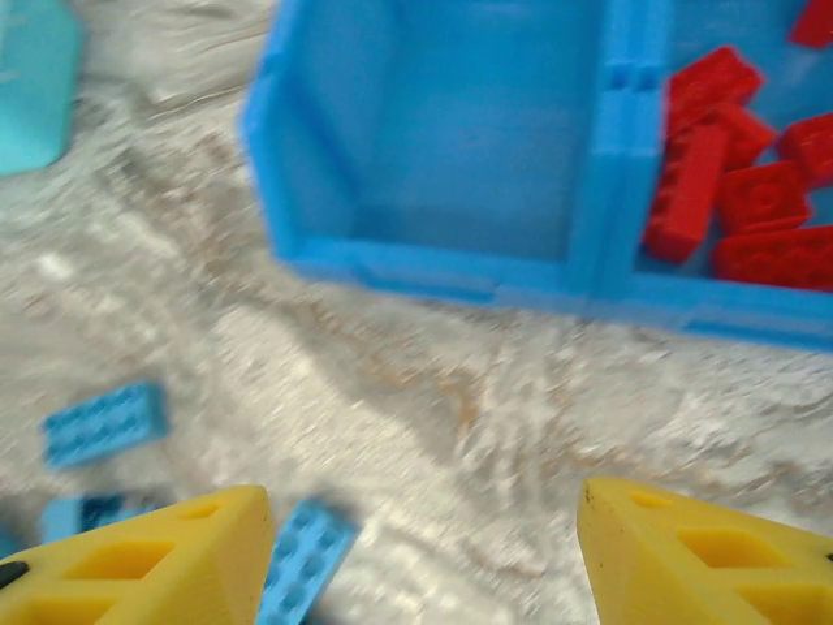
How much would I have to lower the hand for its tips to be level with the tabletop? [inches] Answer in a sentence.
The fingertips are 7 inches off the tabletop.
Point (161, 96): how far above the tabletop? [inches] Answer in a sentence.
Measured up from the tabletop, point (161, 96) is at 0 inches.
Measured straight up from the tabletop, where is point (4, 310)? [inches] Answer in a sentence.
Point (4, 310) is 0 inches above the tabletop.
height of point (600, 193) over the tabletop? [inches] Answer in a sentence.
Measured up from the tabletop, point (600, 193) is at 4 inches.
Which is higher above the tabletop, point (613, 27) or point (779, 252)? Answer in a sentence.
The one that's higher is point (613, 27).
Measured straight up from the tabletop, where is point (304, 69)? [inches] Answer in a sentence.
Point (304, 69) is 4 inches above the tabletop.
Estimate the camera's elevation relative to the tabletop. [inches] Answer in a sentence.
The lens's height over the tabletop is 11 inches.
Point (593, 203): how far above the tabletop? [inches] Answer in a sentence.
Point (593, 203) is 4 inches above the tabletop.
